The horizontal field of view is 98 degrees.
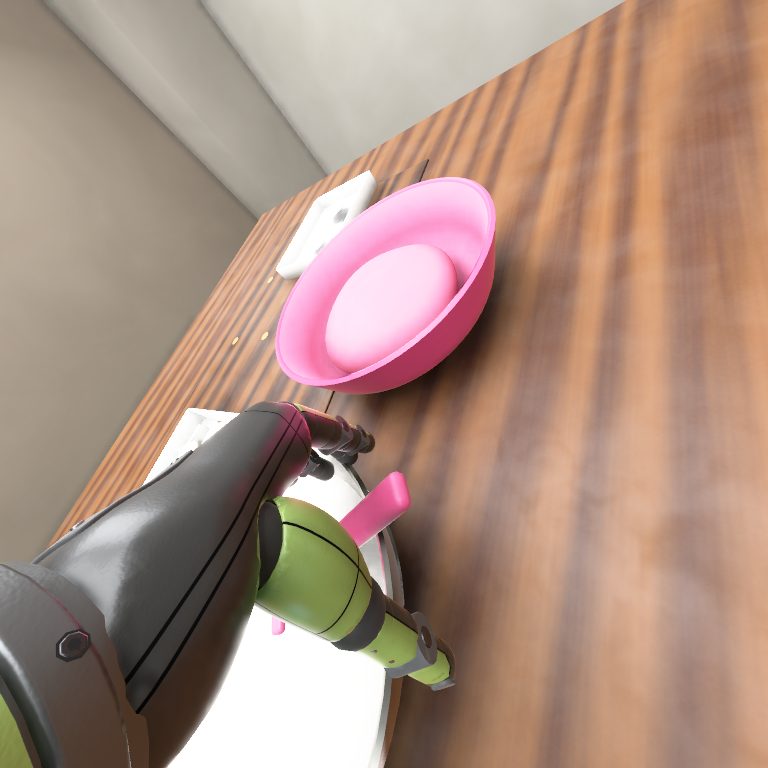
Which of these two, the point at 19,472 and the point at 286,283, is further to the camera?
the point at 19,472

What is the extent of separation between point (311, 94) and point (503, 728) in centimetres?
207.7

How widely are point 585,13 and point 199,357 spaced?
5.209 ft

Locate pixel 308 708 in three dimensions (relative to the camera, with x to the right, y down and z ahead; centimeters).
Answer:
(-4.3, 18.4, 18.8)

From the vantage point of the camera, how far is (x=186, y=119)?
1372 millimetres

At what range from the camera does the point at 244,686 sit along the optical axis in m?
0.22

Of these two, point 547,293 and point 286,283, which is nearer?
point 547,293

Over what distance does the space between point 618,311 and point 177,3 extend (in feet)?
6.62

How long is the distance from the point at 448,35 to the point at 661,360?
63.60 inches

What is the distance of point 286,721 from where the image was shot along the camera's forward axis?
0.19m

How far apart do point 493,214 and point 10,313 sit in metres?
1.55

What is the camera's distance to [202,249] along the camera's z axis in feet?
5.07

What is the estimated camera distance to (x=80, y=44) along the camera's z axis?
3.986 feet

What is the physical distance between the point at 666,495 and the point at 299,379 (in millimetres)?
254

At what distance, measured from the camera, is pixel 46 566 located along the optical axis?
62mm

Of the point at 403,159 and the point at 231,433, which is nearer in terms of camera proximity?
the point at 231,433

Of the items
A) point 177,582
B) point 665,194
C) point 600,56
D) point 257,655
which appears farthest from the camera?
point 600,56

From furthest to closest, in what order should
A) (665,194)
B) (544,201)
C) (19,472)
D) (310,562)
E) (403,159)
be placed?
(19,472)
(403,159)
(544,201)
(665,194)
(310,562)

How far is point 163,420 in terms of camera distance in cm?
63.1

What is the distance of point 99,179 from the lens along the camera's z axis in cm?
125.7

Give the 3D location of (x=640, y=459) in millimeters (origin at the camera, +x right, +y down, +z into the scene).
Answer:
(148, 43, 190)

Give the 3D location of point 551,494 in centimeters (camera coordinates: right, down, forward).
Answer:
(10.5, 6.9, 20.7)

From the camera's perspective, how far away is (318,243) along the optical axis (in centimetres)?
57.2
